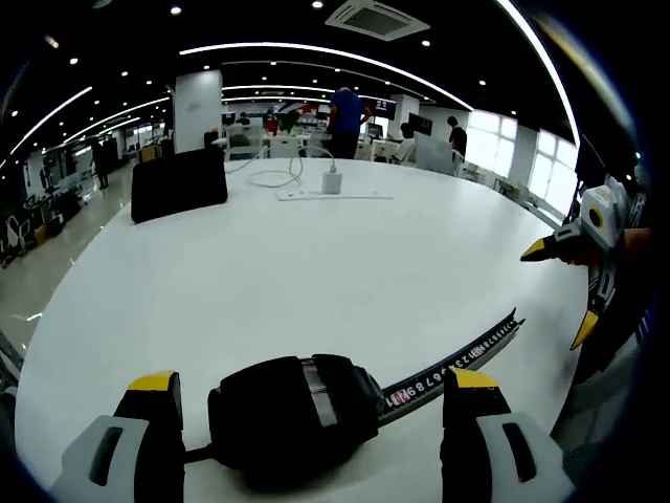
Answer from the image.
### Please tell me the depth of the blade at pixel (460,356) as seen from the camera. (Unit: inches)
Around 6.5 inches.

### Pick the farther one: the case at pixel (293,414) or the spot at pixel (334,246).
The spot at pixel (334,246).

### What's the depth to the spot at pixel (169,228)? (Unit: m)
Around 0.331 metres.

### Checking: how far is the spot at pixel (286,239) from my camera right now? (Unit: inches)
Around 12.8 inches.

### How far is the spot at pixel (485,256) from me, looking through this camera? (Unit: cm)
Around 35.2 centimetres.

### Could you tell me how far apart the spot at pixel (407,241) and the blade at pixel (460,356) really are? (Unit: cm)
Around 22.9 centimetres.

